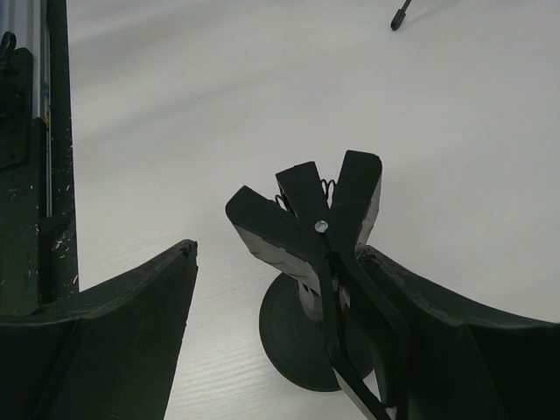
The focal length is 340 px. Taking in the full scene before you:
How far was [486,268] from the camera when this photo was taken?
299 mm

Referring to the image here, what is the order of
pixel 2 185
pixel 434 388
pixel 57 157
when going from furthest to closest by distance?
pixel 57 157
pixel 2 185
pixel 434 388

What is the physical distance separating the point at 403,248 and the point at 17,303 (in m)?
0.377

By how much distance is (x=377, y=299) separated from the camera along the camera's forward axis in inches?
3.67

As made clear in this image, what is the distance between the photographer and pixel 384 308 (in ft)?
0.298

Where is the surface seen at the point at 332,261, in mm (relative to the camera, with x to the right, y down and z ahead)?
(16, 16, 108)

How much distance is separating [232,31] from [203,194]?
9.53 inches

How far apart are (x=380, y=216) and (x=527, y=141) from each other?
0.567ft

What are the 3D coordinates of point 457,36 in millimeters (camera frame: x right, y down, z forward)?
(213, -209, 410)

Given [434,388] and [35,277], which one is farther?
[35,277]

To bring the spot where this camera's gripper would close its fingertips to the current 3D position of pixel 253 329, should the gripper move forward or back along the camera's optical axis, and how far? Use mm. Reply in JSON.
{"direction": "forward", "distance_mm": 151}

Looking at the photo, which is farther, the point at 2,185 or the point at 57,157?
the point at 57,157

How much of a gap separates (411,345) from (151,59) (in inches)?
18.93

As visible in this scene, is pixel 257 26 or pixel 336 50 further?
pixel 257 26

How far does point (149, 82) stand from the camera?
1.427 ft

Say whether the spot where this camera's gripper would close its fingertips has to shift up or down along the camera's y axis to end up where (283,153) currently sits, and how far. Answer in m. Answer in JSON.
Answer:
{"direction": "up", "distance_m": 0.078}

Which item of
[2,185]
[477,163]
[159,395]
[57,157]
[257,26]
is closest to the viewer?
[159,395]

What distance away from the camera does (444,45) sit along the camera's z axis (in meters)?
0.406

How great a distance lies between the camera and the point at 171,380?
11.9 centimetres

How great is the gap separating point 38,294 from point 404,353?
37.5 centimetres

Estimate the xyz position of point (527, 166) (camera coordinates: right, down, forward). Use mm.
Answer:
(241, -42, 333)

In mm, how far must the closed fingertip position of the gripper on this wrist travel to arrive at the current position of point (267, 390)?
185

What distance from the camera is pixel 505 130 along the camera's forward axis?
351 millimetres

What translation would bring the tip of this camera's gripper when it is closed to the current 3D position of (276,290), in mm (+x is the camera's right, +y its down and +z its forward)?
(-2, 53, 155)

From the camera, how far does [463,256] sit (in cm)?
30.5

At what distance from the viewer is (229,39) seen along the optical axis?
0.450 metres

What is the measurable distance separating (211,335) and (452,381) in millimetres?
266
